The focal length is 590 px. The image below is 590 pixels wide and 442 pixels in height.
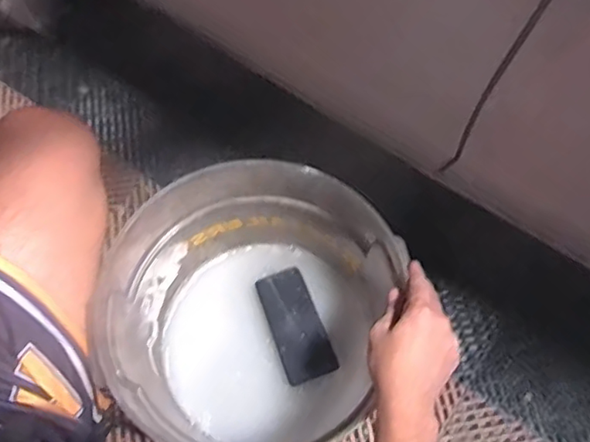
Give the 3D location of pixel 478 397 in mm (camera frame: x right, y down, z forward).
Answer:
(257, 248, 822)

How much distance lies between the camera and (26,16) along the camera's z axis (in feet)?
3.351

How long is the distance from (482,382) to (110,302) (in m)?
0.534

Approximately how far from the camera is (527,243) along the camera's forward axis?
0.887 m

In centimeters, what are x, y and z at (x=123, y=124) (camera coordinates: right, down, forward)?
(-29.5, -16.7, 102.0)

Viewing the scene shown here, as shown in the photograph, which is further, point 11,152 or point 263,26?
point 263,26

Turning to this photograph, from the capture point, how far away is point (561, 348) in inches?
33.00

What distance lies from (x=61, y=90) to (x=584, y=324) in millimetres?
926

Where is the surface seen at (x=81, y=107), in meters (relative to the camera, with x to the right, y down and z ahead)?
(-0.365, -0.195, 1.017)

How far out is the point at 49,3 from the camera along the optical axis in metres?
1.040

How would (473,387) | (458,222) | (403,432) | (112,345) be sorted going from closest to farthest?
1. (403,432)
2. (112,345)
3. (473,387)
4. (458,222)

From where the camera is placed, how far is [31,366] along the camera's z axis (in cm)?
56.7

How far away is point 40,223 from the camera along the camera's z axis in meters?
0.595

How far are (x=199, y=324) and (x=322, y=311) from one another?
0.159 m

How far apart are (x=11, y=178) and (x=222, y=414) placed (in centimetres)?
36.2

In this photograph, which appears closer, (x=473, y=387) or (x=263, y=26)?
(x=263, y=26)

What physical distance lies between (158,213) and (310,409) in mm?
299

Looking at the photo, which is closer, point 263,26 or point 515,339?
point 263,26

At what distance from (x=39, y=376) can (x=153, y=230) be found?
0.599ft

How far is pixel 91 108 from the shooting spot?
1020mm

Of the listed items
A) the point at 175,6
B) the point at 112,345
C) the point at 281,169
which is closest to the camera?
the point at 112,345

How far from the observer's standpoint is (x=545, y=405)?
32.03 inches

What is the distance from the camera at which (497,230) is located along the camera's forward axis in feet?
2.961
